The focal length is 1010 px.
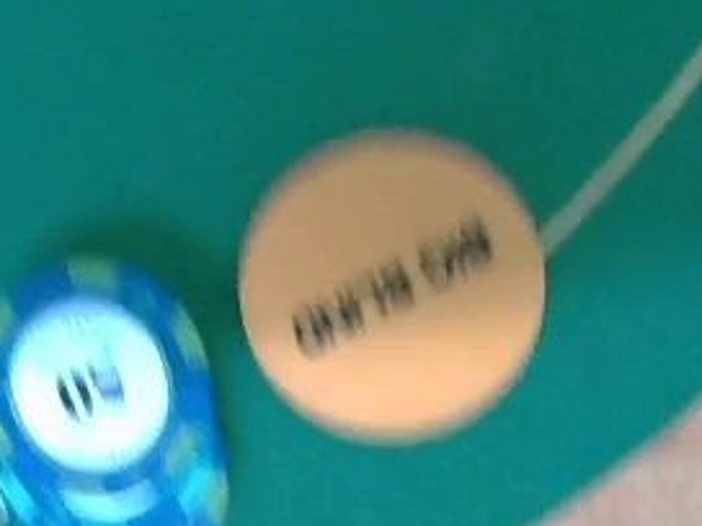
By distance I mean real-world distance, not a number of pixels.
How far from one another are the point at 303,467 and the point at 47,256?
0.058m

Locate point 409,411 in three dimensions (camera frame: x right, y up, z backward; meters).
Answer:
(0.009, -0.025, -0.172)

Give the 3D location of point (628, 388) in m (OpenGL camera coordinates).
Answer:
(0.045, -0.021, -0.176)

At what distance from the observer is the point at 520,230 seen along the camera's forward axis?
170mm

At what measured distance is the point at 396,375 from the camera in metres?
0.171

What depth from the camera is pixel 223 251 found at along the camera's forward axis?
0.564 feet

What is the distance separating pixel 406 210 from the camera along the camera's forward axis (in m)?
0.169

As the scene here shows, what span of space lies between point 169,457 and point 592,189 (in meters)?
0.081

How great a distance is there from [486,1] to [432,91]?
0.053 feet

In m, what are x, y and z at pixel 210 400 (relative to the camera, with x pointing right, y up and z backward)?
(-0.023, -0.022, -0.162)

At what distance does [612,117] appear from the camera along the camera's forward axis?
0.567 ft

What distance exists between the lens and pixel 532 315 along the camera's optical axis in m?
0.171

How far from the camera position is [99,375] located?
160 millimetres

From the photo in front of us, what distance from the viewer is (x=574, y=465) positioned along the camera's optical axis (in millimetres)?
177

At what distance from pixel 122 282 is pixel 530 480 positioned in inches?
3.03

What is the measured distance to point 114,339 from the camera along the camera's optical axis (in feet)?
0.525

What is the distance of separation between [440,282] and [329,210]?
0.85 inches

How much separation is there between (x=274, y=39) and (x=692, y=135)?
0.224 ft
